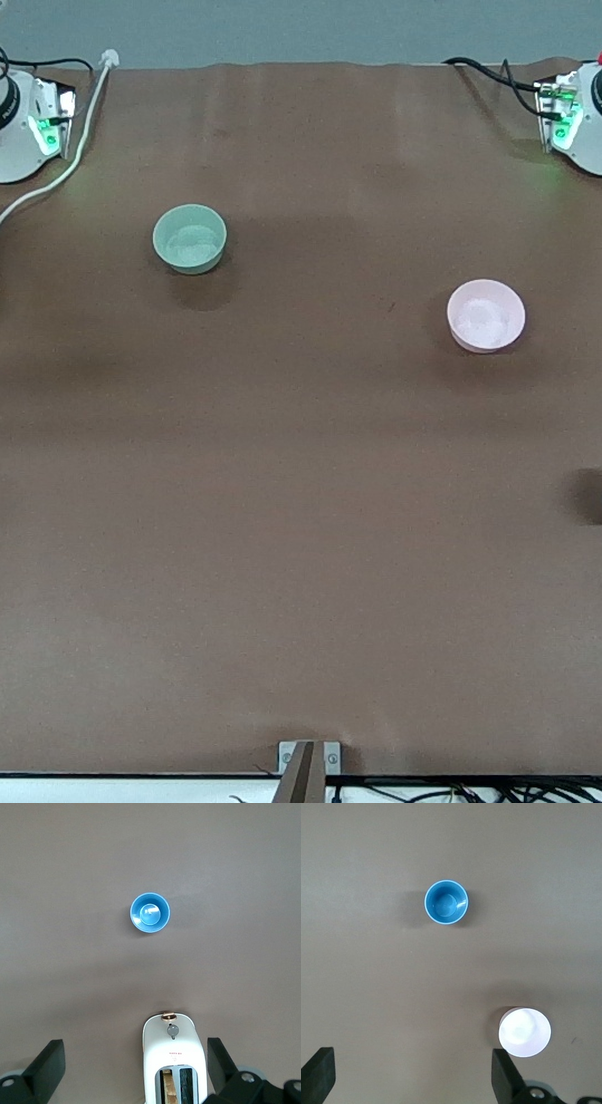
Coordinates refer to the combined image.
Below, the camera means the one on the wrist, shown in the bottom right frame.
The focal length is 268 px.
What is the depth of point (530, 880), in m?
0.592
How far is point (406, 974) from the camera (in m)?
0.635
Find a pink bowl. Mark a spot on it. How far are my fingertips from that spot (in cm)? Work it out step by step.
Where the fingertips would meet: at (413, 1064), depth ≈ 16.4 cm
Pink bowl: at (525, 1031), depth ≈ 62.9 cm
Forward = object depth − fingertip depth = 62.9 − 16.4 = 46.5 cm
Right of the fingertips ≈ 23.6 cm
Down from the fingertips ≈ 9.9 cm
Distance = √(forward² + right² + down²) = √(46.5² + 23.6² + 9.9²) = 53.1 cm
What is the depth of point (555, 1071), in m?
0.661
